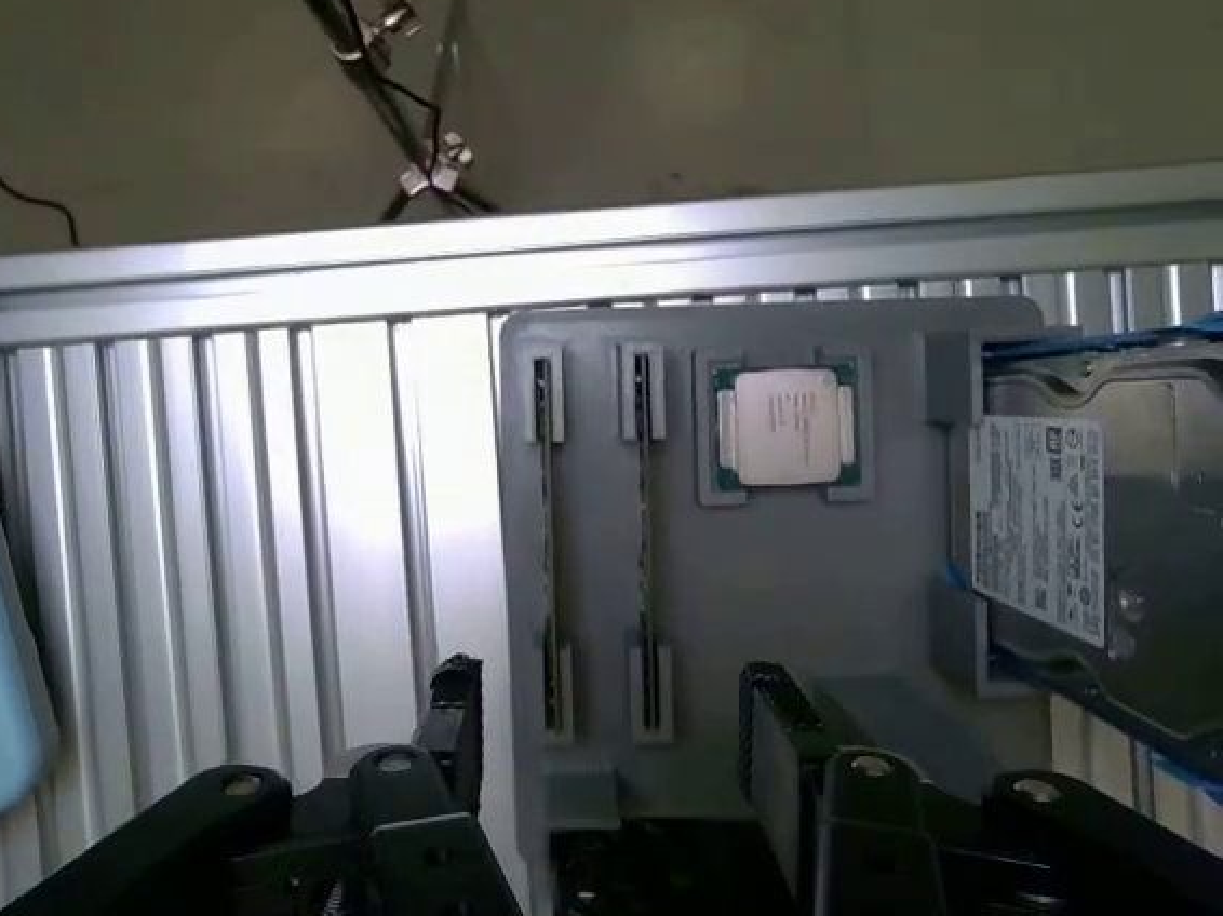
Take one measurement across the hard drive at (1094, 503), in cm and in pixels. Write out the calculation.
Real size ≈ 10.3 cm
Edge pixels: (1094, 340), (1094, 711)
Size in pixels = 711 − 340 = 371 px
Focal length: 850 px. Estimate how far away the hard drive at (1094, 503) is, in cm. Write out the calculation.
Depth = focal length × real size ÷ size in pixels = 850 × 10.3 ÷ 371 = 23.6 cm
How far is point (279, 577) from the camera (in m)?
0.333
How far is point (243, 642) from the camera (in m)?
0.334
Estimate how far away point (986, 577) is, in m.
0.289
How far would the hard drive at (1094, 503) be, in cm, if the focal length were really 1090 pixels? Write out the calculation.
Depth = focal length × real size ÷ size in pixels = 1090 × 10.3 ÷ 371 = 30.3 cm
